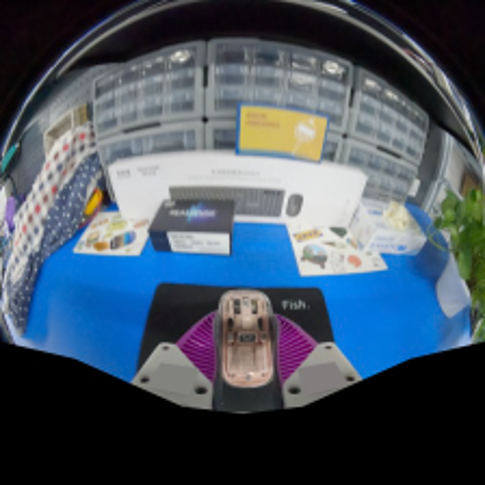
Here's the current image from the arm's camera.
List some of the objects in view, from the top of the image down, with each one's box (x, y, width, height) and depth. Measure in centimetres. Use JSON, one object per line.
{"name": "yellow card", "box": [236, 104, 93, 58], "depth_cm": 26.8}
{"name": "clear plastic drawer cabinet", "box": [206, 119, 136, 43], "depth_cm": 32.9}
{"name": "clear plastic drawer cabinet", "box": [97, 121, 107, 59], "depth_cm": 32.9}
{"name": "clear plastic drawer cabinet", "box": [342, 139, 76, 65], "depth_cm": 36.6}
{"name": "black box", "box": [149, 199, 85, 56], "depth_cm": 30.0}
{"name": "white tissue box", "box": [349, 204, 78, 51], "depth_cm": 31.9}
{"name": "sticker sheet", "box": [74, 212, 75, 43], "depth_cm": 35.9}
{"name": "sticker sheet", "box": [288, 225, 100, 52], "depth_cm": 34.5}
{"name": "black mouse pad", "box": [139, 284, 194, 84], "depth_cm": 24.7}

